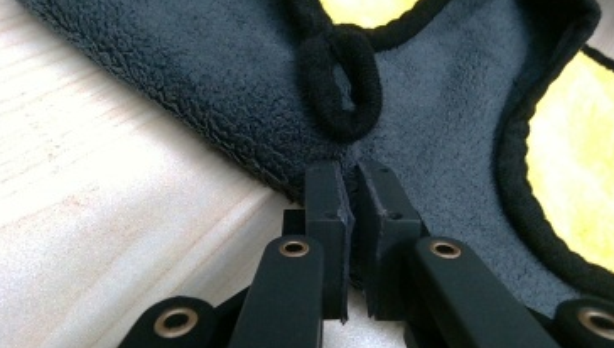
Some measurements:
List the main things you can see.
Grey and yellow cloth, black gripper, pale wood-grain surface

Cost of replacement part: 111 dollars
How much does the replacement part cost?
111 dollars

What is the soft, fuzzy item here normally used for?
Wiping and drying things

The cloth at pixel 211,73 and the surface at 255,115: distance? A rough figure will do. Reply in plain English.
They're about 17mm apart.

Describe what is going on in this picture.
A black gripper reaches in from the bottom, with its two fingers close together at the edge of a plush dark grey cloth. The cloth has black edging, a small black loop and a yellow side showing in places. It lies on a pale surface with a wood-grain pattern.

How far does the camera sit from the surface at 161,146? A rough figure will do. Reply in plain English.
The surface at 161,146 sits about 113mm away.

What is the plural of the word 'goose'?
The plural of 'goose' is 'geese'.

Work out how far the cloth at pixel 211,73 is from the camera's viewpoint. A rough figure will do. Reply in plain English.
The camera is 100mm from the cloth at pixel 211,73.

